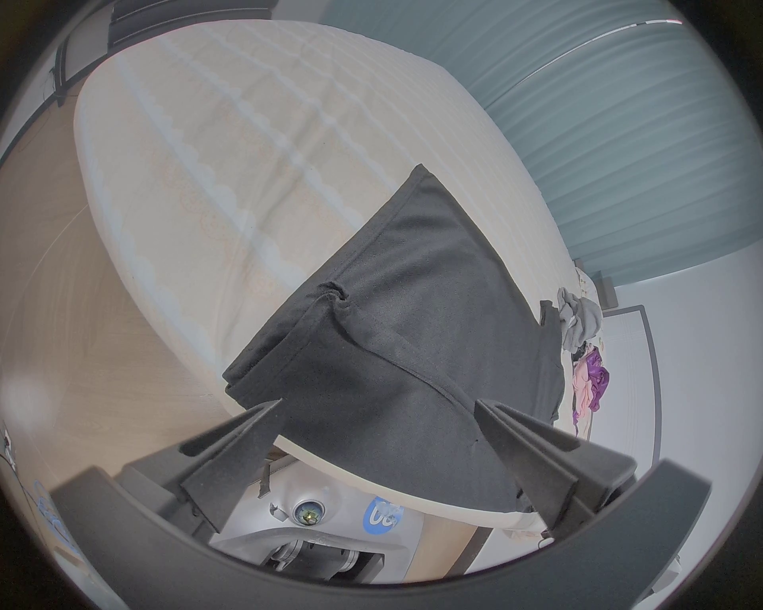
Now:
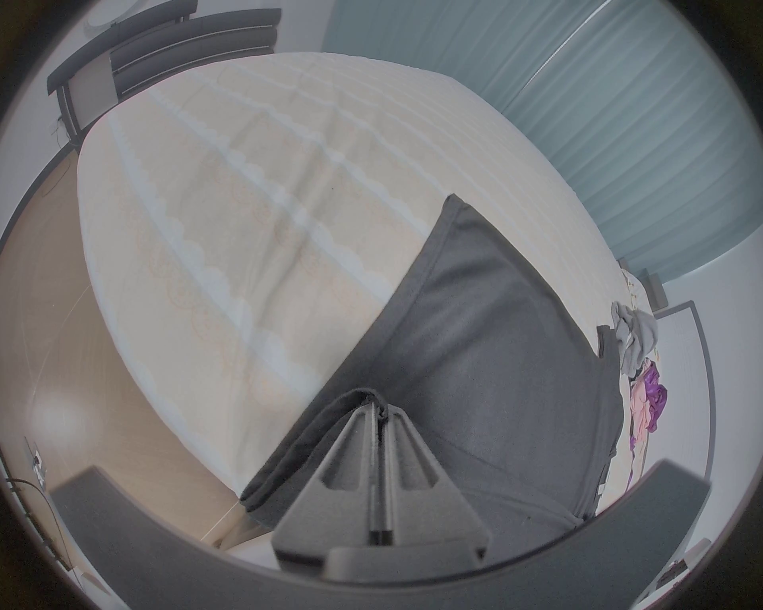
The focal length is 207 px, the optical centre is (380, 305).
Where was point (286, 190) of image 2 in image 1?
[287, 138]
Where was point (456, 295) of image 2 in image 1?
[414, 236]
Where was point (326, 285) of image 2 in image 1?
[314, 210]
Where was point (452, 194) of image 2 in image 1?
[420, 164]
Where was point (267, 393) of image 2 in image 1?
[259, 282]
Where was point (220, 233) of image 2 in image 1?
[231, 161]
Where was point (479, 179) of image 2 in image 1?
[446, 158]
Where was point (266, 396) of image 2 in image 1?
[258, 284]
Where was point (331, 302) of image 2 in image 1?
[316, 222]
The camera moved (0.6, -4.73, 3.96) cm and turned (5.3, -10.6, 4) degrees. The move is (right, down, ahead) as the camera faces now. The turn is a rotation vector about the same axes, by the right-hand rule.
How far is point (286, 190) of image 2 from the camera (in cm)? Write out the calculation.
In image 1: (287, 138)
Lens distortion: too large to triangulate
Depth by eye ≈ 14.0 cm
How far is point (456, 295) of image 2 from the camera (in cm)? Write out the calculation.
In image 1: (414, 236)
Lens distortion: small
Without the rotation = (414, 236) rotated by (-5.3, 10.6, -4) degrees = (449, 250)
Parallax in y = 250 − 295 = -45 px
Pixels from centre = 250 − 305 = -55 px
Depth = (focal length × move down − pixels from centre × move ahead) ÷ parallax = (207 × (-4.73) − (-55) × 3.96) ÷ (-45) = (-979.11 − (-217.8)) ÷ (-45) = -761.31 ÷ (-45) = 16.9 cm
